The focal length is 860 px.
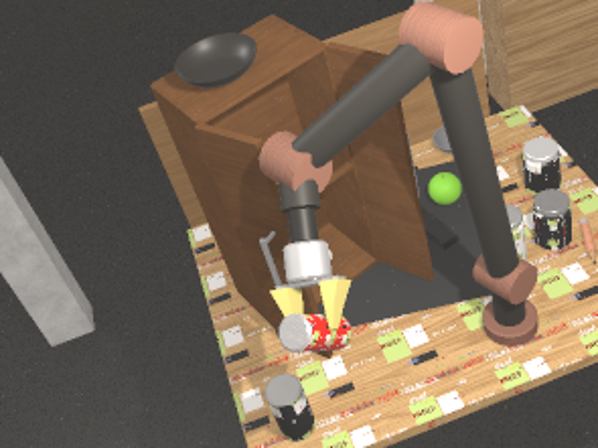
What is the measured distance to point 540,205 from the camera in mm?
1679

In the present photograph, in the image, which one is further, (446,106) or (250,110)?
(250,110)

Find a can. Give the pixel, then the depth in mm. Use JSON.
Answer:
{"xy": [313, 333], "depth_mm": 1184}

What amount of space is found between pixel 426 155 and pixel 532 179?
29.5 cm

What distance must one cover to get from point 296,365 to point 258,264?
0.242 m

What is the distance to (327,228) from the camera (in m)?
1.922

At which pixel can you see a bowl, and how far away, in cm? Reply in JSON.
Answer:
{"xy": [215, 59], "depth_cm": 148.9}

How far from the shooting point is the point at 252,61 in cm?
141.2

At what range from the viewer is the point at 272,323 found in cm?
170.9

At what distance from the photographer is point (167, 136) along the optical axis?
214.6 cm

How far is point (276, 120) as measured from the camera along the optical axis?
169.5 cm

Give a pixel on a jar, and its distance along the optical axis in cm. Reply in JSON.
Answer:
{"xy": [552, 219], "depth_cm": 167.1}

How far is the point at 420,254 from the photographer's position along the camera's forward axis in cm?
170.5

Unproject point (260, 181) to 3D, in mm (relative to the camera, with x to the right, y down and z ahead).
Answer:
(-61, -68, 1366)

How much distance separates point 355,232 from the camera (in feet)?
5.992

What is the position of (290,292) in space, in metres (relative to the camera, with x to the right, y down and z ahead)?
(-0.012, 0.101, 1.260)

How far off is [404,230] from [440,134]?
0.449 m

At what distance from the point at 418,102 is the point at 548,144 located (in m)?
0.563
